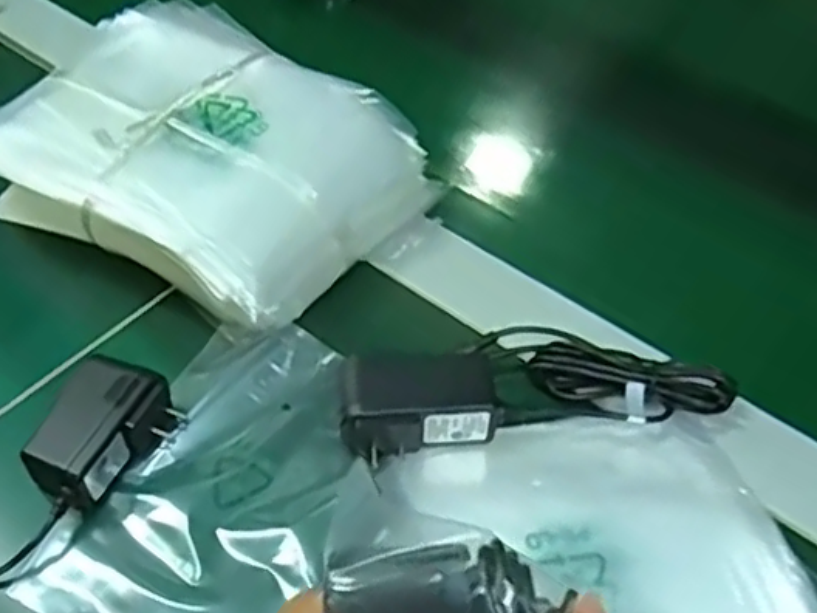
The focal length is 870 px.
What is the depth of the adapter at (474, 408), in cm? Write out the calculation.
Edges: (341, 438), (729, 377)
Physical span ≈ 19.1 cm
Span in the image = √((729 - 341)² + (438 - 377)²) = 393 px
Distance = focal length × physical span / span in the image = 870 × 19.1 / 393 = 42.3 cm
